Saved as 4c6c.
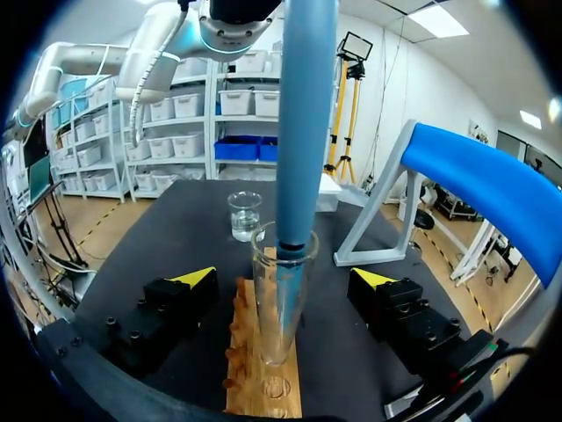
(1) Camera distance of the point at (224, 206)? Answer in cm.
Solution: 48
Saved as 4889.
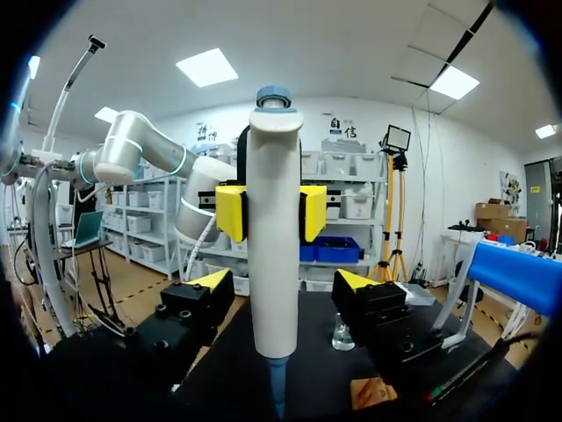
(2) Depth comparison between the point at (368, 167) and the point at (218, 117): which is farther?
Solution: point at (218, 117)
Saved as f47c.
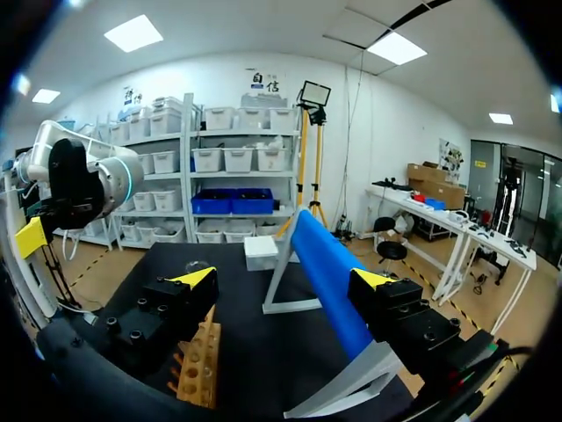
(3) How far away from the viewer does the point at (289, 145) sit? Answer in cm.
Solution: 218
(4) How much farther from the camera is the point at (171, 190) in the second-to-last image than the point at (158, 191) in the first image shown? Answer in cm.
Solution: 48
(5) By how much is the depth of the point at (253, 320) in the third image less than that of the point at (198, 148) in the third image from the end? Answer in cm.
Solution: 138
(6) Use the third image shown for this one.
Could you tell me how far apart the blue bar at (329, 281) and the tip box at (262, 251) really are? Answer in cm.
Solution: 42
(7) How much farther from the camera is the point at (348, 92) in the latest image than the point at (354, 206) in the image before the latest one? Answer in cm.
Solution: 59
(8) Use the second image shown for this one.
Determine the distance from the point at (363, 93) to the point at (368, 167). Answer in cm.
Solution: 125
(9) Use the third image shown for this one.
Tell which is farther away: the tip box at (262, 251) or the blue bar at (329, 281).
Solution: tip box
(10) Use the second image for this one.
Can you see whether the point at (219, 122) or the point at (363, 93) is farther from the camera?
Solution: point at (219, 122)
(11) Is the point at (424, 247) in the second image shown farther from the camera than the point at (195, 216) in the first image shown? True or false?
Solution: True.
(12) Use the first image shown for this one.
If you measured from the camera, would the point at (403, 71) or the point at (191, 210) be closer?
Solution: point at (191, 210)
